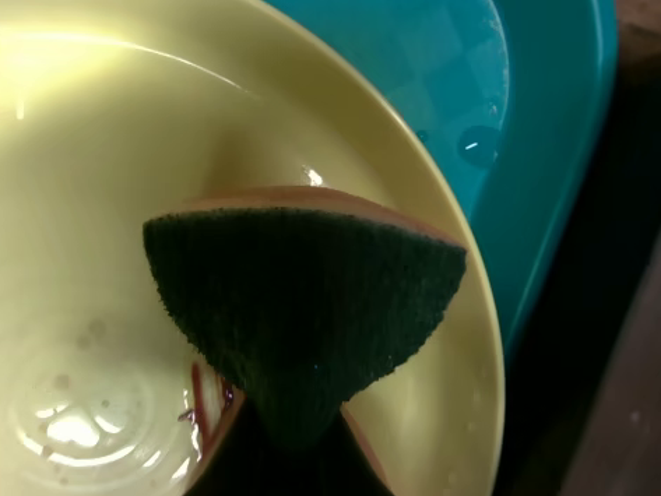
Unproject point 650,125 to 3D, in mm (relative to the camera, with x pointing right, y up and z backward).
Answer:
(62, 24, -94)

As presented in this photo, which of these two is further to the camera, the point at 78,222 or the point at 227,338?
the point at 78,222

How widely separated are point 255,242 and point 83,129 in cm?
5.4

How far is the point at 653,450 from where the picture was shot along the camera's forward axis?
0.466ft

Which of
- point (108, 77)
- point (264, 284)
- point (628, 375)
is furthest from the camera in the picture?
point (628, 375)

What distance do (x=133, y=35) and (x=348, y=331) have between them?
0.074 m

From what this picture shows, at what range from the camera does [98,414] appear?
104 millimetres

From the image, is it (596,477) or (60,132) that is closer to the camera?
(60,132)

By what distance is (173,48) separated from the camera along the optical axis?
3.55 inches

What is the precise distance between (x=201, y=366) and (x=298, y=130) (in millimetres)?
59

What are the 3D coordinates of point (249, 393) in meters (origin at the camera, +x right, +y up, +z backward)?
(-0.013, -0.024, -0.073)

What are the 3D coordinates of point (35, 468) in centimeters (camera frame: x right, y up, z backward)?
(-7.2, -5.4, -10.3)

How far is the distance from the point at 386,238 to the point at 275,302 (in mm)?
20

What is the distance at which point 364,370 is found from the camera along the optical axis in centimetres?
7.5

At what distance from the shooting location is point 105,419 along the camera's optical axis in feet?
0.341

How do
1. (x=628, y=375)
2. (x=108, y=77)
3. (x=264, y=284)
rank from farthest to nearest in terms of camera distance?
(x=628, y=375) > (x=108, y=77) > (x=264, y=284)

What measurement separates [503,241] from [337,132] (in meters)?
0.047

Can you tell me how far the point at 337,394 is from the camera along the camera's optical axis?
73 millimetres

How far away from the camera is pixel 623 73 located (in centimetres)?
10.7

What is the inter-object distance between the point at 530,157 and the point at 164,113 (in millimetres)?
83

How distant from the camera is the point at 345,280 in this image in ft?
0.234

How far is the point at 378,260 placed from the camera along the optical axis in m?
0.073
